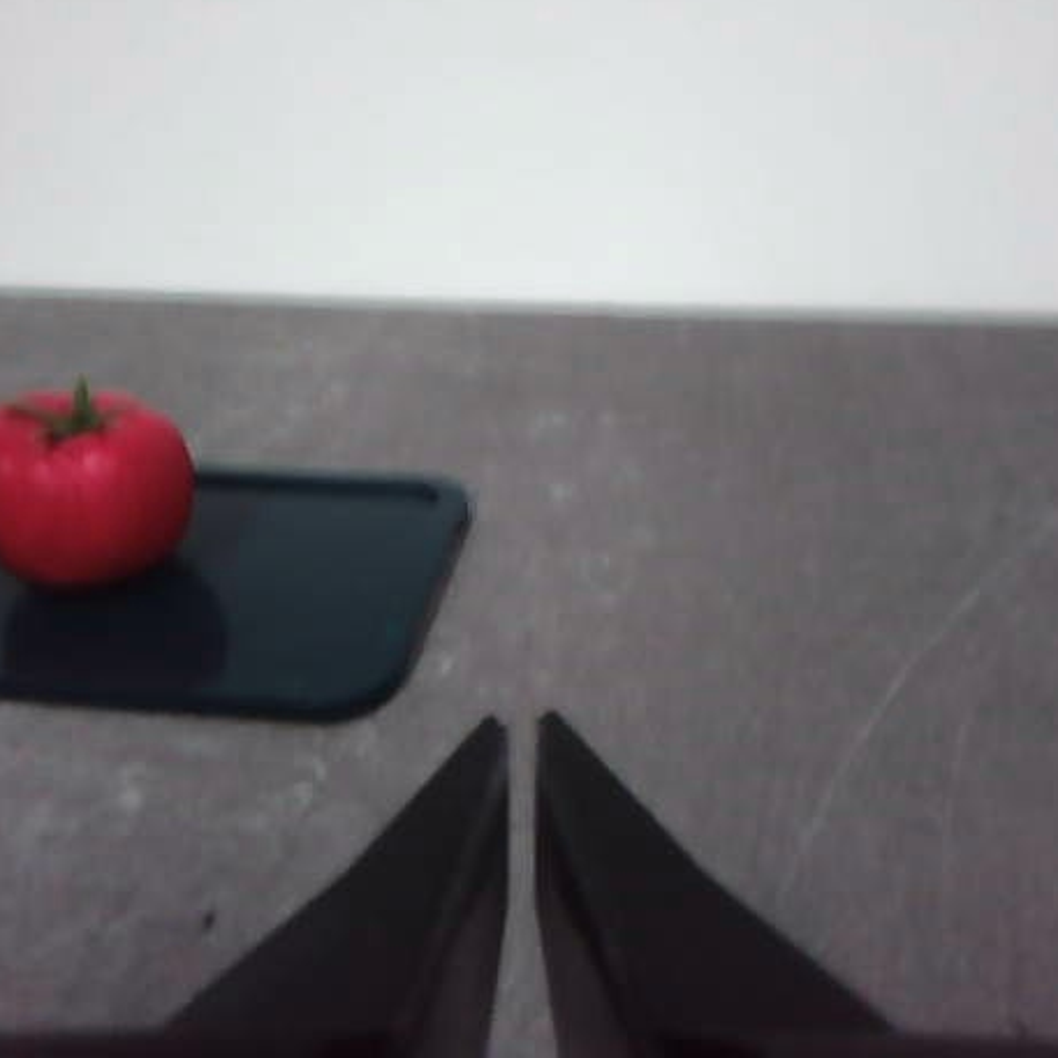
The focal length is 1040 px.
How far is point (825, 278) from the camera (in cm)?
68.4
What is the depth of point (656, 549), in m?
0.430
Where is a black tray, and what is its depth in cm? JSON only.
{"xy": [295, 600], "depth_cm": 39.1}
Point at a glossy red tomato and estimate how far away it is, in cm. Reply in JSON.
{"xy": [72, 480], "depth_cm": 36.5}
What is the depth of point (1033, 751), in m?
0.322
